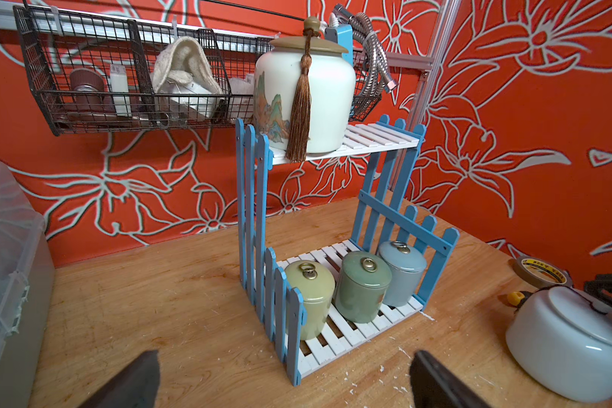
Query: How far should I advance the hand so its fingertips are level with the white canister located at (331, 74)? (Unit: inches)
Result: That'd be 9.8 in.
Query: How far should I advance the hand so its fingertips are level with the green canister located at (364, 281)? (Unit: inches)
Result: That'd be 9.6 in.
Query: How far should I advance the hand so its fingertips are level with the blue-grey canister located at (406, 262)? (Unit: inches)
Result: That'd be 11.2 in.
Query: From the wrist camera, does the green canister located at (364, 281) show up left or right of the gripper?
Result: That's right.
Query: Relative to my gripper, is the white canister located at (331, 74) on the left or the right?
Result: Right!
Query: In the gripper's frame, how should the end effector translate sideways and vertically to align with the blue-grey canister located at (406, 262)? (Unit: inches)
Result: Move the gripper 8.2 in to the right and 6.5 in down.
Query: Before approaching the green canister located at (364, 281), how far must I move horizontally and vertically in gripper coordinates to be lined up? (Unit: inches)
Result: The sideways and vertical offset from the gripper's axis to the green canister located at (364, 281) is 5.0 in to the right and 6.6 in down.
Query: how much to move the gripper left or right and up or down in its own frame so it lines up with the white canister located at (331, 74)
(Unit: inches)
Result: The sideways and vertical offset from the gripper's axis to the white canister located at (331, 74) is 2.1 in to the right and 3.7 in up.
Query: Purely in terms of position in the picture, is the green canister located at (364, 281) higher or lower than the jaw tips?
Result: In the picture, the green canister located at (364, 281) appears higher than the jaw tips.
